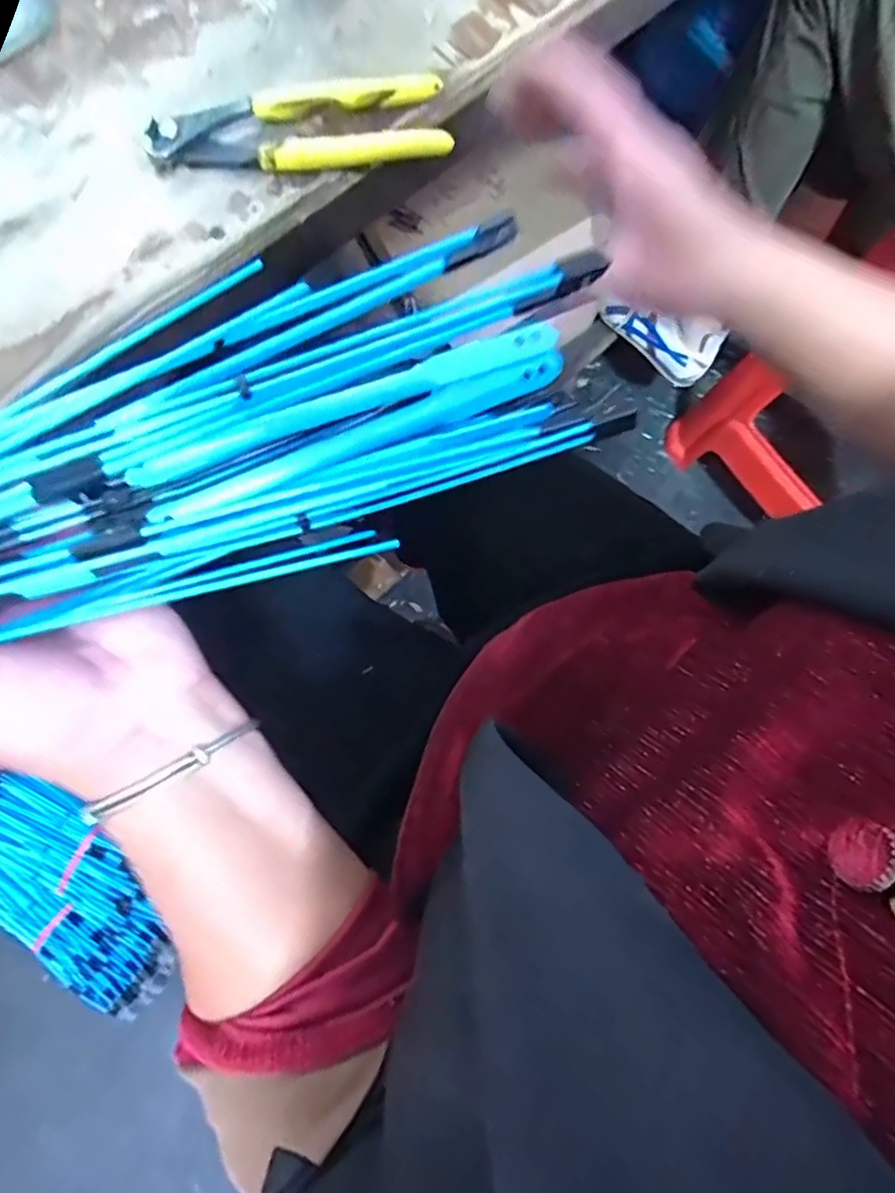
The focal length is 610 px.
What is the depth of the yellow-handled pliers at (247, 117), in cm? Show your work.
Edges: (153, 162), (449, 133)
Actual size across the view ~ 16.5 cm
Size in pixels = sqrt((449 - 153)**2 + (162 - 133)**2) = 297 px
Depth = focal length * actual size / size in pixels = 610 * 16.5 / 297 = 33.9 cm
